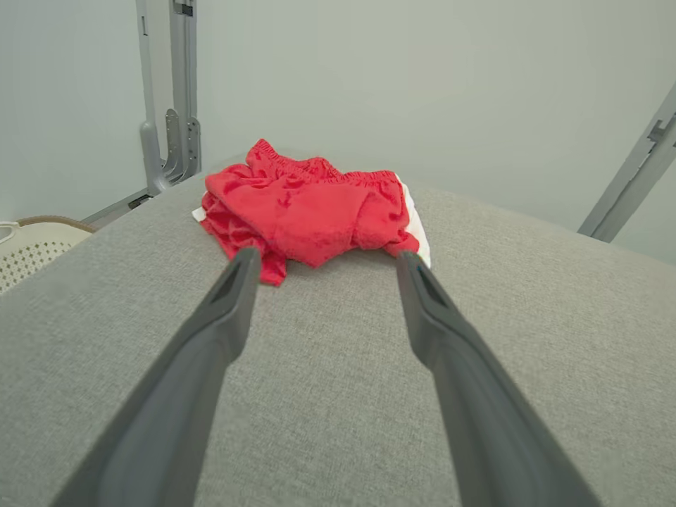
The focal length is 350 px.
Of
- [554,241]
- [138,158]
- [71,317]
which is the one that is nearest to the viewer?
[71,317]

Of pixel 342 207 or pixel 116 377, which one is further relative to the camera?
pixel 342 207

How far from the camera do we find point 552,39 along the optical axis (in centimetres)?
58.2

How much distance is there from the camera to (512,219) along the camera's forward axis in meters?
0.442

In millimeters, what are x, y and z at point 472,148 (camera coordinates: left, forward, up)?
(-274, 707, 217)

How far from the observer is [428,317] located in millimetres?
80

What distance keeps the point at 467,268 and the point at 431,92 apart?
0.490 m

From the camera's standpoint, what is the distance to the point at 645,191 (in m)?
0.669

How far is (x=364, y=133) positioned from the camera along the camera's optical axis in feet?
2.457

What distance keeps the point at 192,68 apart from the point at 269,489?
2.861 ft

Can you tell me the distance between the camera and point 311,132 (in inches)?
30.73

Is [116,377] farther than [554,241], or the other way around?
[554,241]

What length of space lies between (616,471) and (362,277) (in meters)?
0.195

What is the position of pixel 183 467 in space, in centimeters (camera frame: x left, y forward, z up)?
(2.8, 6.0, -3.9)

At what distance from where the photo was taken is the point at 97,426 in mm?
168

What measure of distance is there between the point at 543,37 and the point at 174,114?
789mm

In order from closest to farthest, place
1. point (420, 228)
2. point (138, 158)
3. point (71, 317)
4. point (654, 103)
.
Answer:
point (71, 317) < point (420, 228) < point (654, 103) < point (138, 158)

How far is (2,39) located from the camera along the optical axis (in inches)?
16.76

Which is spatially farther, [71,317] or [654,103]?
[654,103]

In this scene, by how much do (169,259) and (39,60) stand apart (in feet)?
1.690

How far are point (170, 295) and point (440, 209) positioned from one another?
30.9cm

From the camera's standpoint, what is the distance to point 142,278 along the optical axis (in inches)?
9.60

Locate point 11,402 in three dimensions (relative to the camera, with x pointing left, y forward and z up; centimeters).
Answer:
(17.6, 16.8, -8.1)
